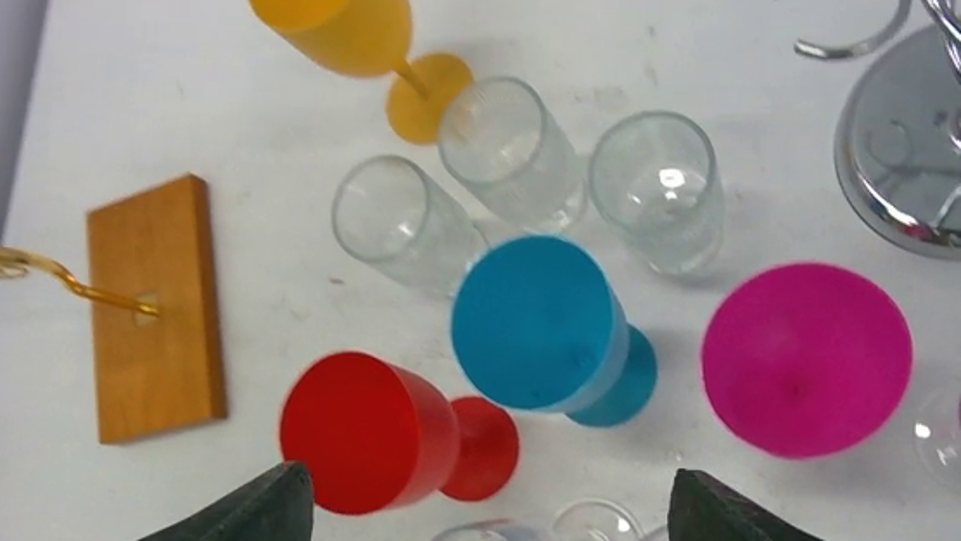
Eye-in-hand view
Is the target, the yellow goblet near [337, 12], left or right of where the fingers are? Going by the photo, left.
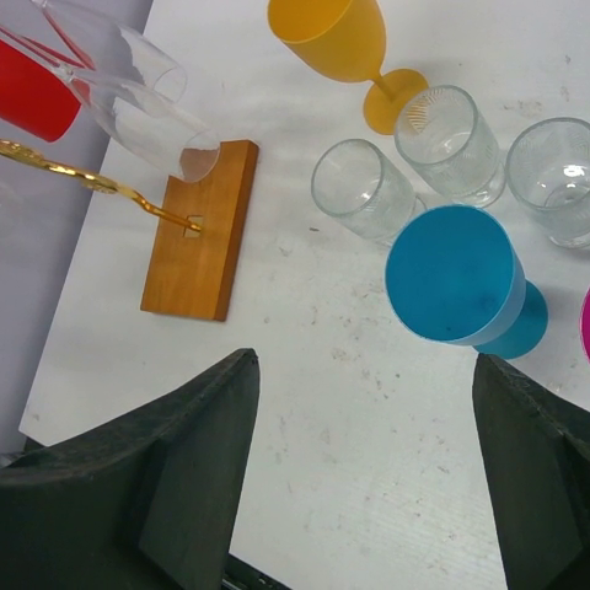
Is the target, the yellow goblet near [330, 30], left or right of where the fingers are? Going by the photo, left.
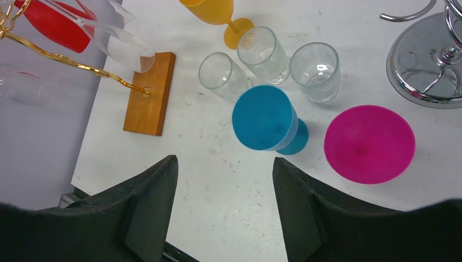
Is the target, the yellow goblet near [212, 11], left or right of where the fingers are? Going by the photo, left.
